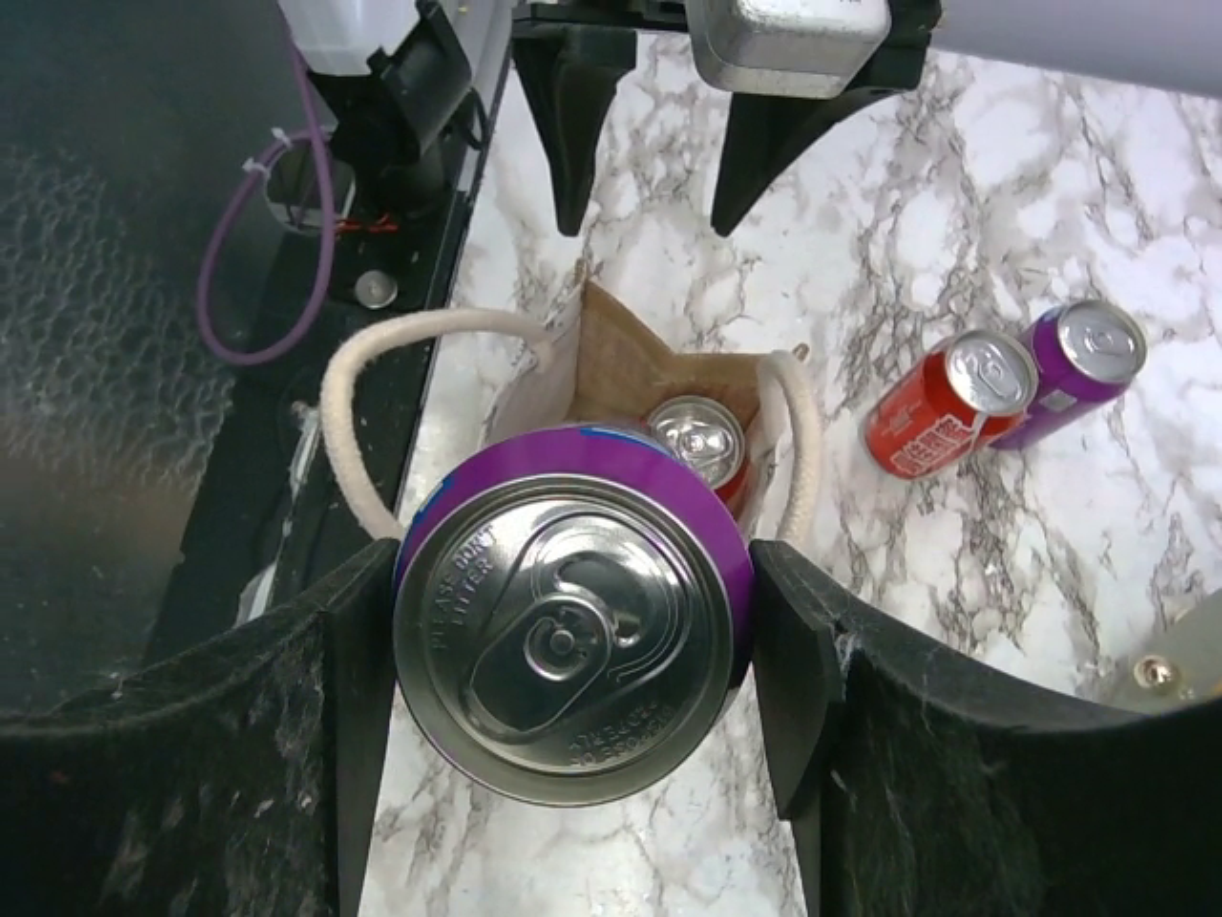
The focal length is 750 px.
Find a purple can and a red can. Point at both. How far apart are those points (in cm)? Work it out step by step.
Purple can: pixel (1089, 344), depth ≈ 43.5 cm
Red can: pixel (969, 390), depth ≈ 41.9 cm
Difference across the image ≈ 8.4 cm
Depth difference = 43.5 - 41.9 = 1.6 cm
Straight-line distance = sqrt(difference across the image^2 + depth difference^2) = sqrt(8.4^2 + 1.6^2) = 8.6 cm
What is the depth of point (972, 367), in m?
0.424
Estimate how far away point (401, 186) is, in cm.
51.8
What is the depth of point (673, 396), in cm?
40.7
